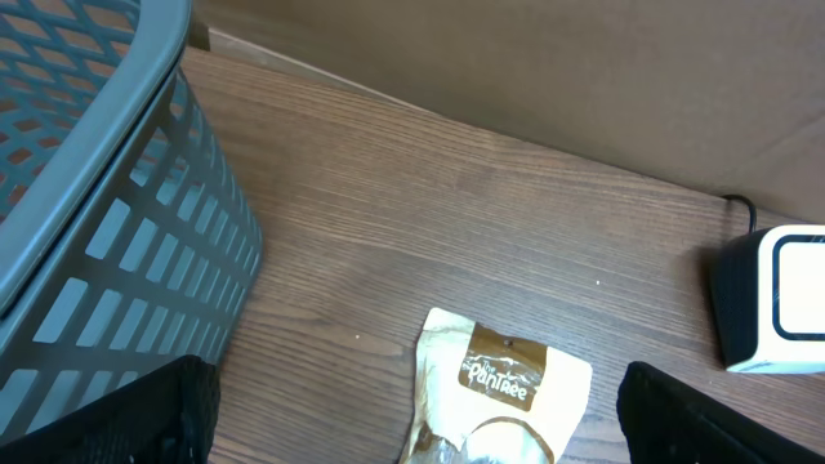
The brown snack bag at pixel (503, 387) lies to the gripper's right.
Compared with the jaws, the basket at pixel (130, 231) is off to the left.
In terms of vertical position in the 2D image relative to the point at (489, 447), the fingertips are further up.
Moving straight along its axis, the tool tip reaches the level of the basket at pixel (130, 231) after 9.7 cm.
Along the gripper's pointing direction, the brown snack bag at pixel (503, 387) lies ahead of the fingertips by 19.2 cm.
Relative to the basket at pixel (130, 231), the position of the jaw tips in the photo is lower.
